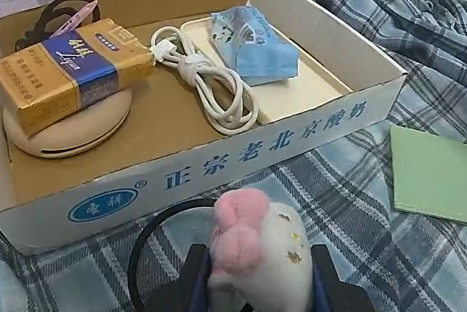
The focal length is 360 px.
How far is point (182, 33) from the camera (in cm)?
25.2
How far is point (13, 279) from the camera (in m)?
0.122
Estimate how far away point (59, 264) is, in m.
0.138
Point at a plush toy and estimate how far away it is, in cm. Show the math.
Position in the image: (260, 248)
Edges: (259, 311), (263, 192)
Size in the image = sqrt((263 - 259)**2 + (311 - 192)**2) = 119 px
Real size ~ 3.7 cm
Depth = focal length * real size / size in the image = 360 * 3.7 / 119 = 11.2 cm
